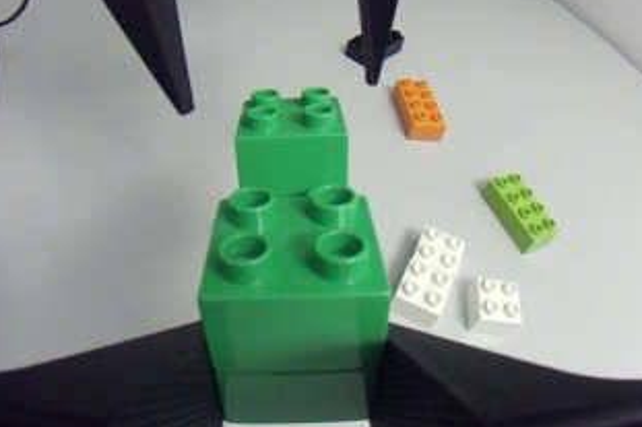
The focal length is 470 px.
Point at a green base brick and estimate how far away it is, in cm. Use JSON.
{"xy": [292, 291], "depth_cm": 7.4}
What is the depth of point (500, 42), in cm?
55.1
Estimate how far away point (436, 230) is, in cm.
31.0
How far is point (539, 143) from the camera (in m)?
0.423
